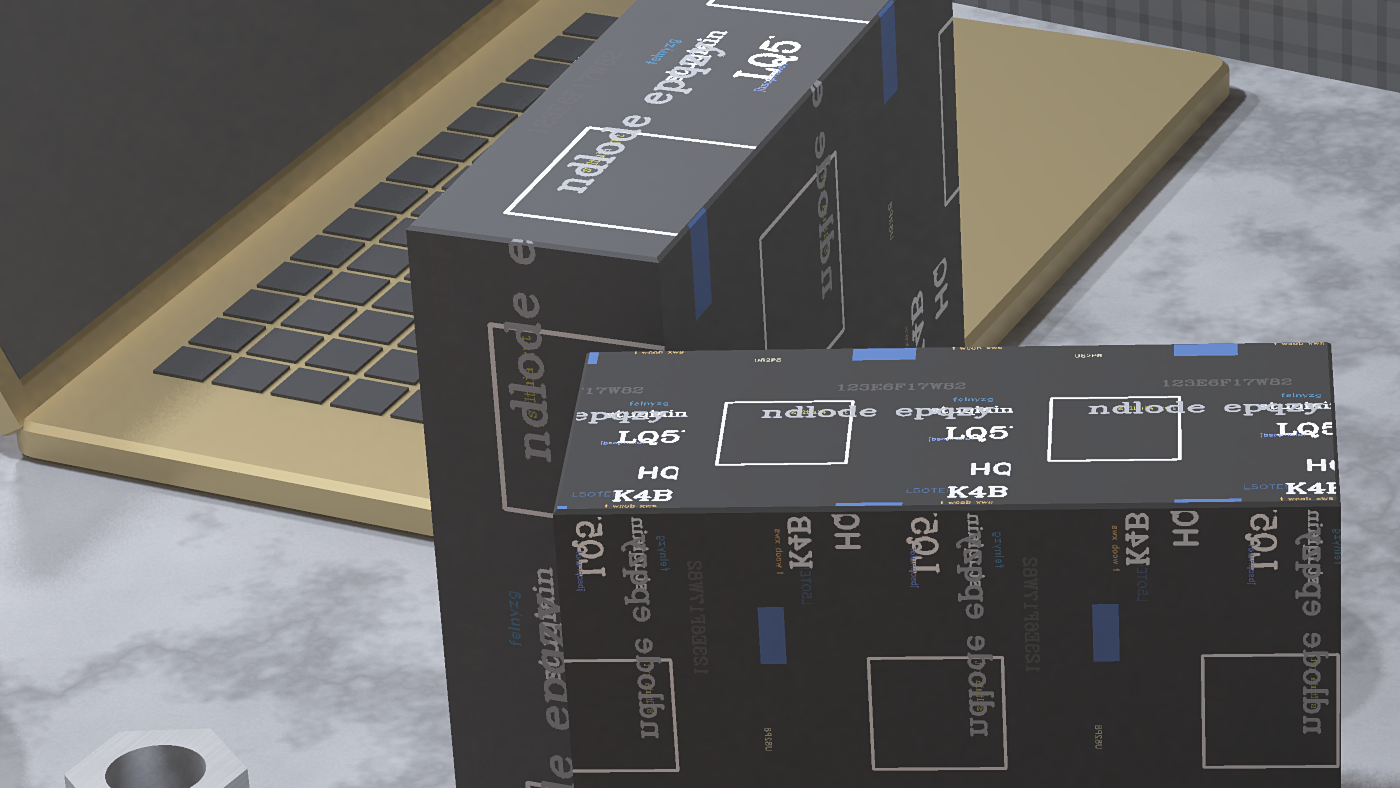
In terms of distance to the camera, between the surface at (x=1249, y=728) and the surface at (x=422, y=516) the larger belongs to the surface at (x=422, y=516).
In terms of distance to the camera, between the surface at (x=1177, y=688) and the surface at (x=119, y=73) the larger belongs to the surface at (x=119, y=73).
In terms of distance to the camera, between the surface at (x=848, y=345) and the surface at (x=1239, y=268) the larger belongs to the surface at (x=1239, y=268).
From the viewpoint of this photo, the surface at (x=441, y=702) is 1.3 m away.
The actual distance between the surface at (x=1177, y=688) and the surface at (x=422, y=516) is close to 0.4 m.
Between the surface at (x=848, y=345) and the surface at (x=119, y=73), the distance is 0.4 m.
